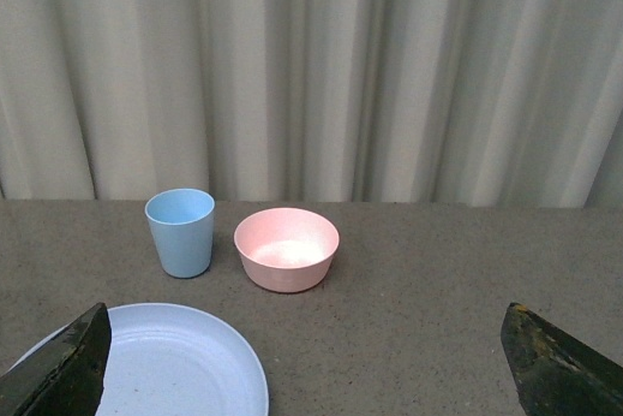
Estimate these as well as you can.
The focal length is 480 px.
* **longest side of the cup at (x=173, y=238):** 10.5 cm
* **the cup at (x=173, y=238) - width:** 6.7 cm
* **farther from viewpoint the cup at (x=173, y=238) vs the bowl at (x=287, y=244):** the bowl
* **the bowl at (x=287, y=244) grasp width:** 11.2 cm
